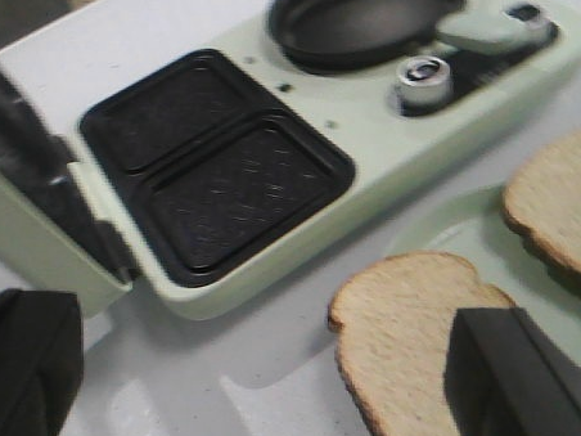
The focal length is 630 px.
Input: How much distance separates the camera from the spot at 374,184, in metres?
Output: That's 0.399 metres.
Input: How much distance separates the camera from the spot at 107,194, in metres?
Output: That's 0.449 metres.
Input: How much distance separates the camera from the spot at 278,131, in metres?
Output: That's 0.457 metres.
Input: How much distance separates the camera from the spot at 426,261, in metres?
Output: That's 0.387 metres.
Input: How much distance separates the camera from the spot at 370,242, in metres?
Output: That's 0.436 metres.
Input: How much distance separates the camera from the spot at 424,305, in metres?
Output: That's 0.369 metres.
